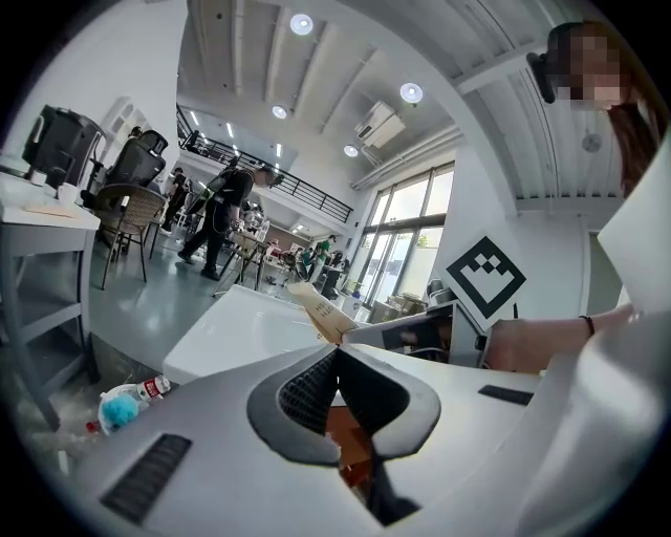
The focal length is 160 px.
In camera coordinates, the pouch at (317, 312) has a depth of 0.2 m.
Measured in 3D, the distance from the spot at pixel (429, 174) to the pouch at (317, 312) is 5.1 m.
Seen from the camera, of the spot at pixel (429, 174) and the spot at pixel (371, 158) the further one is the spot at pixel (371, 158).
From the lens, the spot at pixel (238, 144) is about 4.9 m away.
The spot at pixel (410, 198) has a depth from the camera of 4.2 m.
